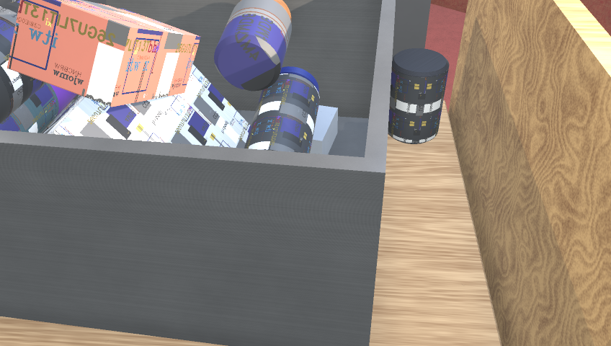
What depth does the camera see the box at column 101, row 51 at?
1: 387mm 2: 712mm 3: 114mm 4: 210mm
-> 1
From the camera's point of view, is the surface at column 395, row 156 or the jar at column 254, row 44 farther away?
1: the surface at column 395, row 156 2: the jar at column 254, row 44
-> 1
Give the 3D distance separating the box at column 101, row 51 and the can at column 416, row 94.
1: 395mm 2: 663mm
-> 1
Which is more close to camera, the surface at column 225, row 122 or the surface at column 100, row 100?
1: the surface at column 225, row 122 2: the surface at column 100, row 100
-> 2
